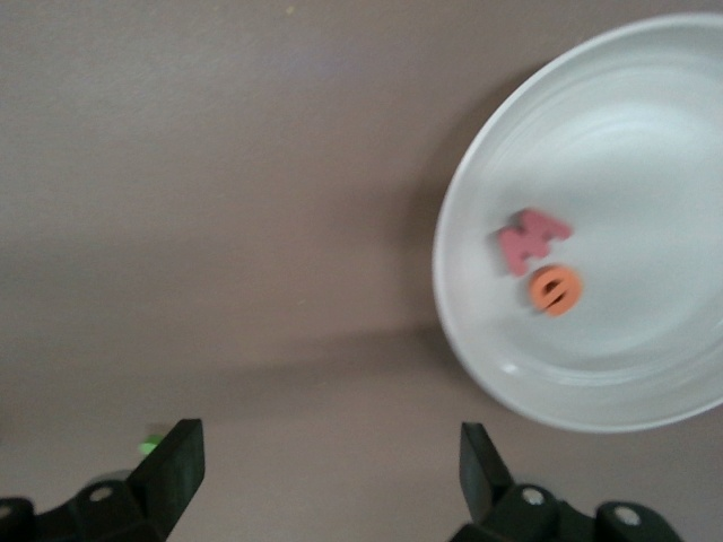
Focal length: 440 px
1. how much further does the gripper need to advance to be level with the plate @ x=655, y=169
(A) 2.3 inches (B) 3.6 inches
(A)
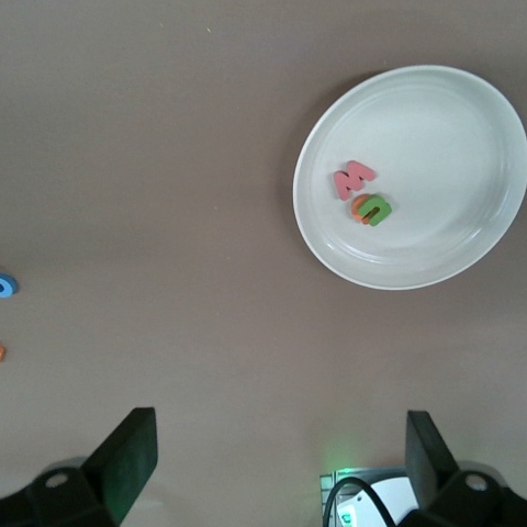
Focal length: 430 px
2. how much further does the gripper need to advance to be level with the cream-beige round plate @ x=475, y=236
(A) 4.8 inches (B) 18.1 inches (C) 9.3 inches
(C)
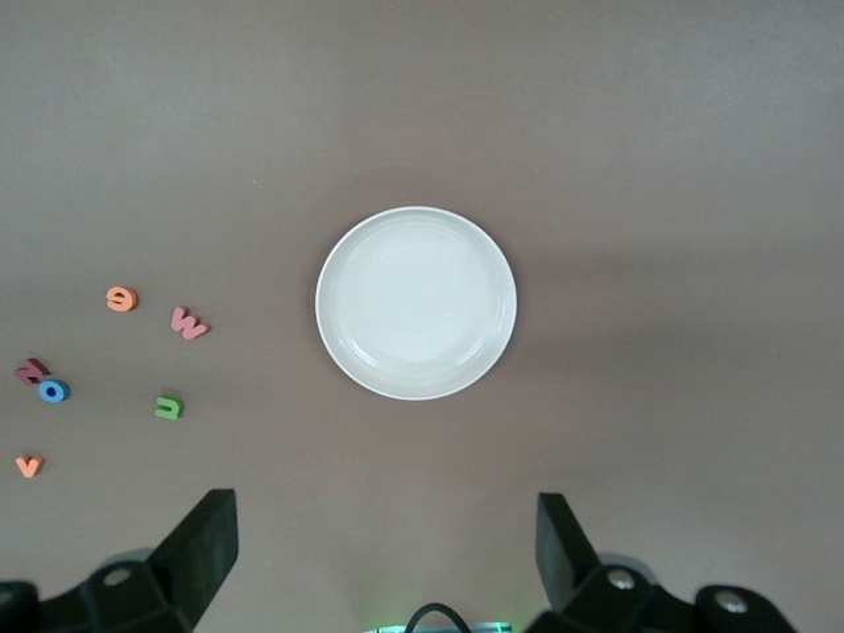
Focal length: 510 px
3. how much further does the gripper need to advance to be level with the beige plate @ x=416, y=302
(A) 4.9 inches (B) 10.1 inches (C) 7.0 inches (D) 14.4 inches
(D)
